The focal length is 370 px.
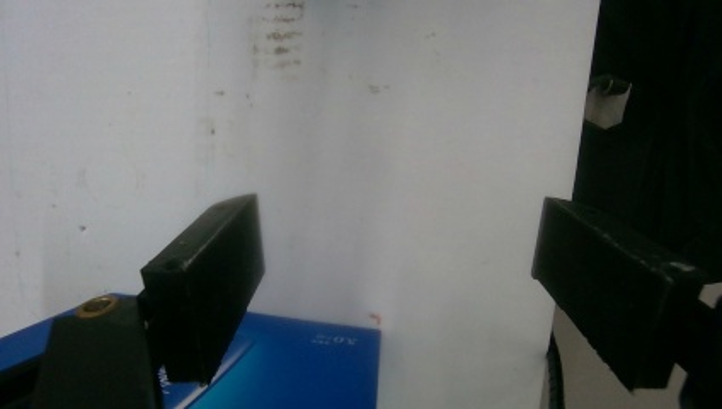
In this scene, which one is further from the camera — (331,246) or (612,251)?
(331,246)

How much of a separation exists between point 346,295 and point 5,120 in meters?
0.33

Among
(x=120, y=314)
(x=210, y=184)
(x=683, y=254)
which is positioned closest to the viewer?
(x=120, y=314)

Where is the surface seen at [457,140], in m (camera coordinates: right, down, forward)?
(0.076, -0.051, 0.292)

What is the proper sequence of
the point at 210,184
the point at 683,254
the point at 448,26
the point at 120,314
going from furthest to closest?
1. the point at 683,254
2. the point at 210,184
3. the point at 448,26
4. the point at 120,314

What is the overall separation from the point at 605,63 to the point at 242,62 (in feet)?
1.41

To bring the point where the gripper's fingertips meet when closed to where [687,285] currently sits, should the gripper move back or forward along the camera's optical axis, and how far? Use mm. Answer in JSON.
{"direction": "back", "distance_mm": 50}

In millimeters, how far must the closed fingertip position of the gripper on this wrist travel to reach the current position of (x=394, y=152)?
190

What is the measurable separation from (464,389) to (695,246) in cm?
28.8

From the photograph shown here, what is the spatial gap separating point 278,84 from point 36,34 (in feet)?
0.69

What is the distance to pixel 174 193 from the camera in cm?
31.5

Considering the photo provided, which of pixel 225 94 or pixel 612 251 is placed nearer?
pixel 612 251

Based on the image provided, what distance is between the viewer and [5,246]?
33.4 cm

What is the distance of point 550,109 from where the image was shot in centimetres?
28.4

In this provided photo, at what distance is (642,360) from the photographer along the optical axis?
0.07 meters

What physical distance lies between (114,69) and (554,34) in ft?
1.16

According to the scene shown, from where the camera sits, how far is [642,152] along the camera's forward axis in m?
0.40

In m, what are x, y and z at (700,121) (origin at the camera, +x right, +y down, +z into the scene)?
(0.340, -0.083, 0.368)

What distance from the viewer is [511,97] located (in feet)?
0.94

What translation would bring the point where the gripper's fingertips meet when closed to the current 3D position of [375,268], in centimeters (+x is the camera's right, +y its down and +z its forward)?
(0.2, 4.5, 19.5)

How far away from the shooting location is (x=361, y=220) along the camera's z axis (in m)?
0.30

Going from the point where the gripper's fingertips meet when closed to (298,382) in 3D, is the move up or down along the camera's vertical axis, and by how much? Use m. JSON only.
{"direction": "down", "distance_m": 0.105}

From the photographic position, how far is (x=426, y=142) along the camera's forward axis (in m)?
0.29

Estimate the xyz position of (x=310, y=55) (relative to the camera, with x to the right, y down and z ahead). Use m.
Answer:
(-0.040, -0.119, 0.292)

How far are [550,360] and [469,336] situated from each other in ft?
0.23

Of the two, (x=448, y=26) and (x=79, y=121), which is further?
(x=79, y=121)

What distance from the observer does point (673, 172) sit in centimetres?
38.3
